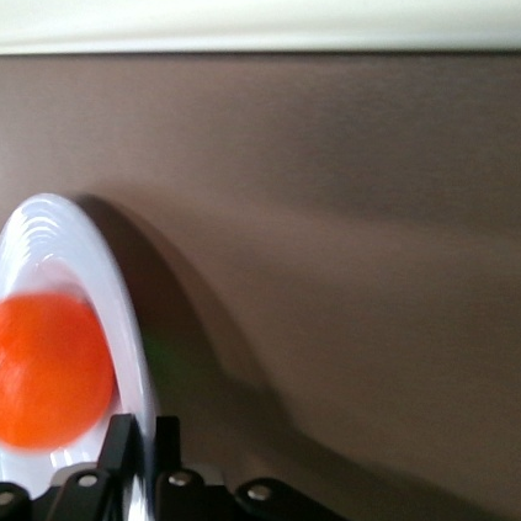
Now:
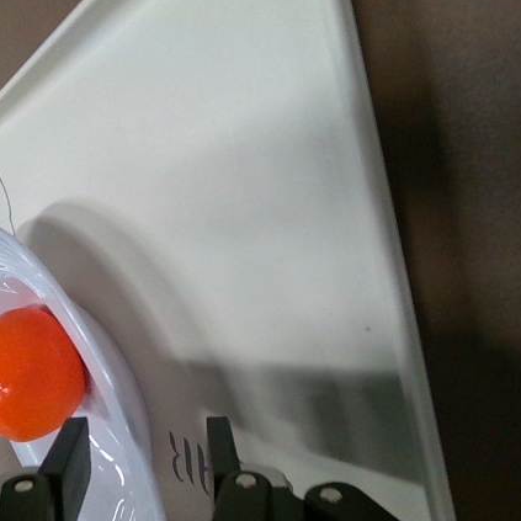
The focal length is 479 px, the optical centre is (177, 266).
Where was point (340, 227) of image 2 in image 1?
out of view
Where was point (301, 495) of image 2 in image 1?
on the gripper
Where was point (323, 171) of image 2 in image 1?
out of view
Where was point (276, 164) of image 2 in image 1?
out of view
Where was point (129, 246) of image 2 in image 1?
out of view
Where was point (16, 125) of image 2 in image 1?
out of view
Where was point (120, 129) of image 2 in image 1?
out of view
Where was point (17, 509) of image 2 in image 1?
on the gripper
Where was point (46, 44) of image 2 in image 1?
out of view
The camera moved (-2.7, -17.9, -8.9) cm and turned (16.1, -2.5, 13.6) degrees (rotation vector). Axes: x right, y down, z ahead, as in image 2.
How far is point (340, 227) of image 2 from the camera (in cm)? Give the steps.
In image 1: out of view, so can't triangulate
Depth ~ 12.2 cm
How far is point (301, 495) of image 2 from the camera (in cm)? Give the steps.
In image 1: it moves with the camera, so can't triangulate
Depth ~ 16.9 cm
